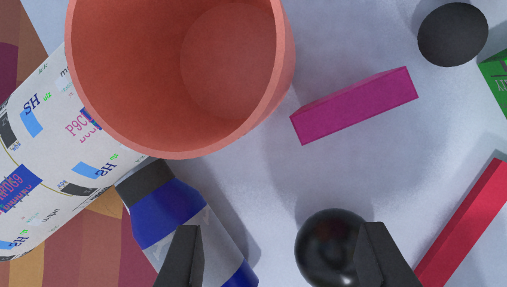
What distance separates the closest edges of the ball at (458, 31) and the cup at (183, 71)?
Approx. 5.7 cm
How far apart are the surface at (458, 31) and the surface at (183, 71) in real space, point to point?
Approx. 13.4 cm
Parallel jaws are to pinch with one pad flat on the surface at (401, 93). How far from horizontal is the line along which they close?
Approx. 90 deg
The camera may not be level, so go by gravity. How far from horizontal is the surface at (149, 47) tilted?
Approx. 87 deg
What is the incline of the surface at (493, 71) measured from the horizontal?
Approx. 90 deg
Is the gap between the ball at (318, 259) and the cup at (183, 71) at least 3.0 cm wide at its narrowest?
Yes
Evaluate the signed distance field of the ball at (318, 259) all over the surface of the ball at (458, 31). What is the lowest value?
Approx. 8.0 cm
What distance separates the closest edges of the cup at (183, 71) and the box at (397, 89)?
Approx. 0.7 cm
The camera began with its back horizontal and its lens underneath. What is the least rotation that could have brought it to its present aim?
Approx. 14 deg
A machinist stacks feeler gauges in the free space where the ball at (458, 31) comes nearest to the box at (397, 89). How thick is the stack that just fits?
Approx. 2.0 cm
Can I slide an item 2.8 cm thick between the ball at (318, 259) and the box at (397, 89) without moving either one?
Yes
